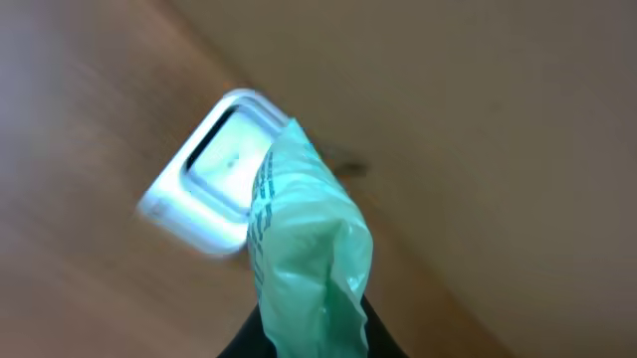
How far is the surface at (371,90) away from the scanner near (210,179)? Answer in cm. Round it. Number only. 16
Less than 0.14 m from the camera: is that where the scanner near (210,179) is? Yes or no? no
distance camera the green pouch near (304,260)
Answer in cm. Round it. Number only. 8
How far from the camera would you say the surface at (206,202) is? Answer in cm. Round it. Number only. 26
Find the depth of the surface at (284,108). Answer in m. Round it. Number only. 0.37
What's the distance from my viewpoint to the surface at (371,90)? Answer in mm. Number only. 289
